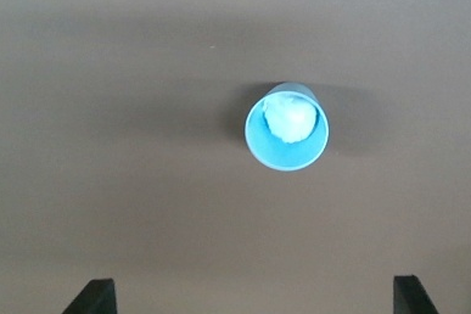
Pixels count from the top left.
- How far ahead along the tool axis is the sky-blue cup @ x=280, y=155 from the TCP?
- Depth-wise, along the approach, the sky-blue cup @ x=280, y=155 lies in front of the fingers by 31.4 cm.
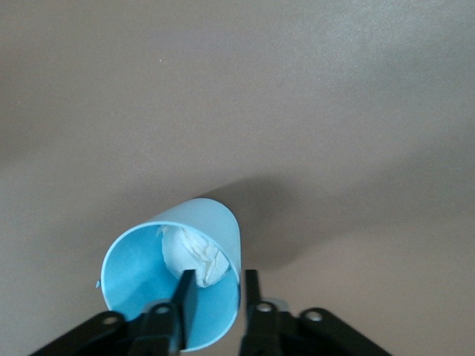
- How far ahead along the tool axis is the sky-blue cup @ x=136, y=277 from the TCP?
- Depth-wise, along the approach, the sky-blue cup @ x=136, y=277 lies in front of the fingers by 1.2 cm.
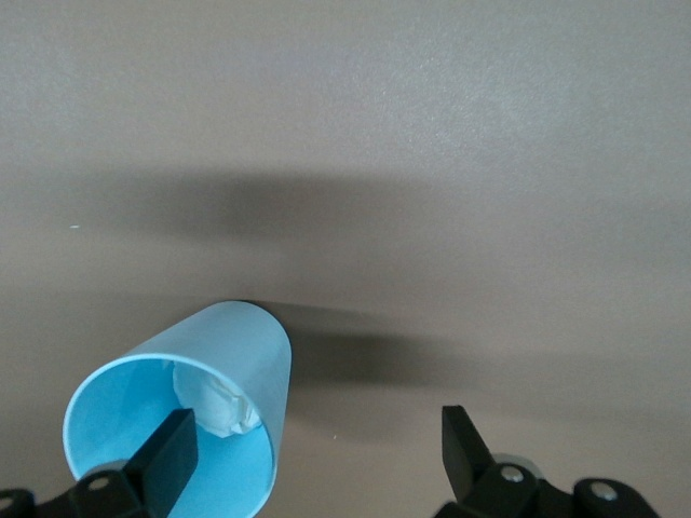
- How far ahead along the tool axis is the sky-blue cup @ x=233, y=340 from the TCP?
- Depth-wise, along the approach, the sky-blue cup @ x=233, y=340 lies in front of the fingers by 0.9 cm.
